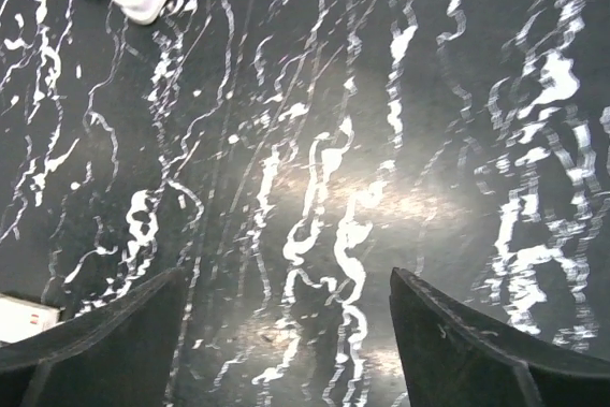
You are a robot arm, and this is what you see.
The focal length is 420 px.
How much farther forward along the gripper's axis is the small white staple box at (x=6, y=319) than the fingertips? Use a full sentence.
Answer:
Only counting the approach direction, the small white staple box is forward of the fingertip plane by 0.073 metres.
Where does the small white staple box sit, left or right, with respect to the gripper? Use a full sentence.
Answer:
Relative to the end effector, the small white staple box falls on the left.
